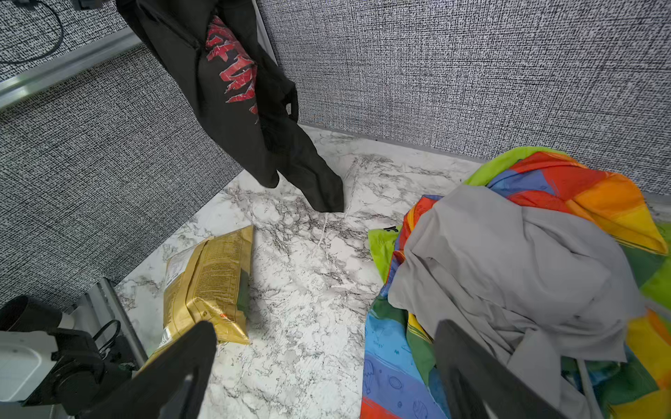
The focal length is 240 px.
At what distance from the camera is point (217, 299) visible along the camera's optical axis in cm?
39.2

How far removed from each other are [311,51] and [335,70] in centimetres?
9.1

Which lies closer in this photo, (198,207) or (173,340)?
(173,340)

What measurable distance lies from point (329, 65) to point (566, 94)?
54.2 cm

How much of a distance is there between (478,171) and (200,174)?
2.463 feet

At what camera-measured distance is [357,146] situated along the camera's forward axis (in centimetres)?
69.9

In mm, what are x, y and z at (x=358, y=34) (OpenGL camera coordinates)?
(82, 390, -583)

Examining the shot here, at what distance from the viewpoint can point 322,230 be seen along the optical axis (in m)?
0.53

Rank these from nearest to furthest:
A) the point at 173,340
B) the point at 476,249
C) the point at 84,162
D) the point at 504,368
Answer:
the point at 504,368
the point at 476,249
the point at 173,340
the point at 84,162

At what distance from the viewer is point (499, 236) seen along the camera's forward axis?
0.940ft

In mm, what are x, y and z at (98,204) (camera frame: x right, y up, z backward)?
(-555, -7, -571)

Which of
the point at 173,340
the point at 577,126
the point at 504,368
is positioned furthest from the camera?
the point at 577,126

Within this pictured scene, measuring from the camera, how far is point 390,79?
606 millimetres

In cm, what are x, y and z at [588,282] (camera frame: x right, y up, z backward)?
(25.6, -7.4, -22.8)

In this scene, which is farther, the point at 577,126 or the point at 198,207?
the point at 198,207

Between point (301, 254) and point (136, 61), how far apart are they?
573 millimetres

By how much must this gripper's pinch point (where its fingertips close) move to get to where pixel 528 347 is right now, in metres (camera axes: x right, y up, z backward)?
(0.217, -0.096, -0.155)

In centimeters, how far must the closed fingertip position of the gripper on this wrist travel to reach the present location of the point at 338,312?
34.5

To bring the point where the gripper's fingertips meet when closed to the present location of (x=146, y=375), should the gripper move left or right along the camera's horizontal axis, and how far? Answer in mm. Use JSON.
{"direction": "left", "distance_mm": 49}

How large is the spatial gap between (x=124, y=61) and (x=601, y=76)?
93.0cm

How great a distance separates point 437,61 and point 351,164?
0.29 metres

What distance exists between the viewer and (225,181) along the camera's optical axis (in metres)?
0.82

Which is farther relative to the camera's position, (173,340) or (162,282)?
(162,282)

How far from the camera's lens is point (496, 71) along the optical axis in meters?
0.46

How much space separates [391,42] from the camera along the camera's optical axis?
1.805 feet

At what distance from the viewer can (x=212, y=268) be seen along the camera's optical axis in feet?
1.45

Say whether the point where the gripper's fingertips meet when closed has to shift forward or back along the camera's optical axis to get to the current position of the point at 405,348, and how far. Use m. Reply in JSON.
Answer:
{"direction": "forward", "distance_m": 0.224}
